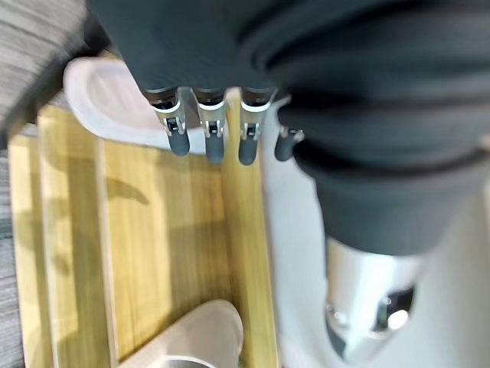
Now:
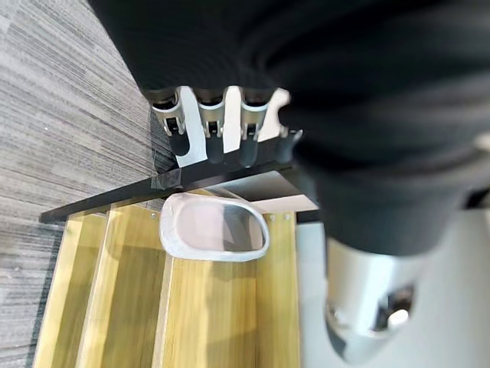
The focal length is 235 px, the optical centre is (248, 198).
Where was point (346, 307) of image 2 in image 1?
on the gripper
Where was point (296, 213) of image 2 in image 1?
hidden
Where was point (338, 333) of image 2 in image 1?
on the gripper
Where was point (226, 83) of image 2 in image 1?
on the gripper
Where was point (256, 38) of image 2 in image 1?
on the gripper
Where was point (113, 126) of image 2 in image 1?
[42, 36]
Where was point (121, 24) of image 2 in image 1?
on the gripper
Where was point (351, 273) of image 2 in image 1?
on the gripper
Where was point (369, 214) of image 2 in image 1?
on the gripper
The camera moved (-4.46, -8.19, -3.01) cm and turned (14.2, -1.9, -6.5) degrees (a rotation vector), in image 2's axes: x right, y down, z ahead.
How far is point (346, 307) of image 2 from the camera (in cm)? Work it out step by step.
Same point in image 1: it moves with the camera, so can't triangulate
Estimated depth ~ 8.7 cm
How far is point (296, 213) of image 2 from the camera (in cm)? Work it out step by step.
Same point in image 1: hidden, so can't triangulate
Estimated depth ~ 46.1 cm
